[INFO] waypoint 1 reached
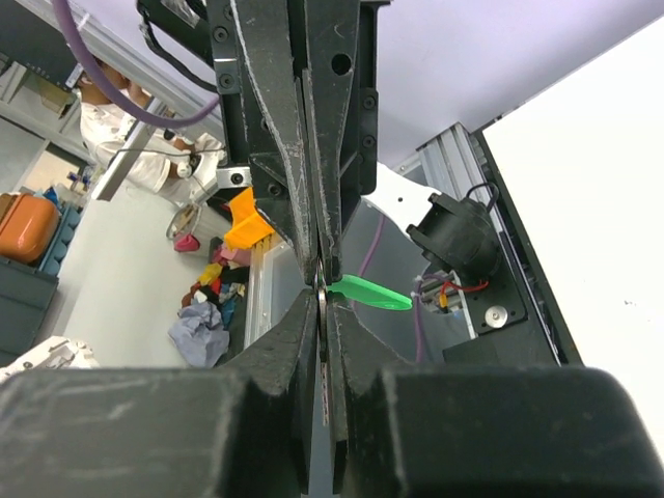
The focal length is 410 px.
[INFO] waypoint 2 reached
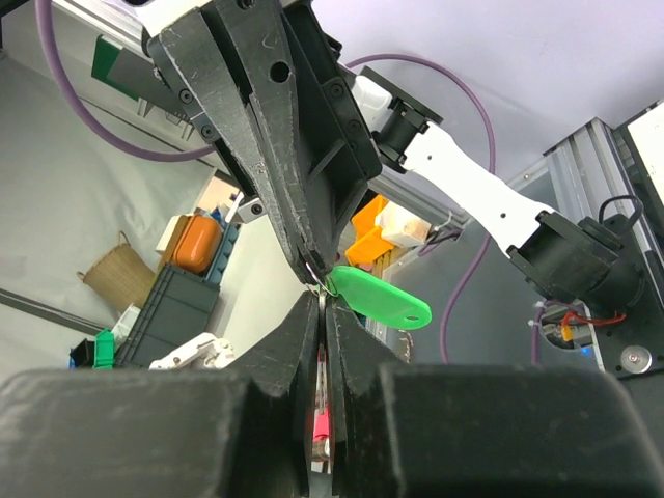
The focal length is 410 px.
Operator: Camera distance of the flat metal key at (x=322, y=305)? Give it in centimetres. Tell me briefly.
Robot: 13.2 cm from the camera.
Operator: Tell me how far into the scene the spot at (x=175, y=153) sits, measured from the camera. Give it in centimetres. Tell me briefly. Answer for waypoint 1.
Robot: Approximately 132.9 cm.
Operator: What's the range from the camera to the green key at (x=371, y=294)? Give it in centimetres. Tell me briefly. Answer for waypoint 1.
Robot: Approximately 14.6 cm.
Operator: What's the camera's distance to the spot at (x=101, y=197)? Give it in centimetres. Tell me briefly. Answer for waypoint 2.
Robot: The depth is 257.3 cm.
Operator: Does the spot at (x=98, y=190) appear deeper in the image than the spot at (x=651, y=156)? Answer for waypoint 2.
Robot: yes
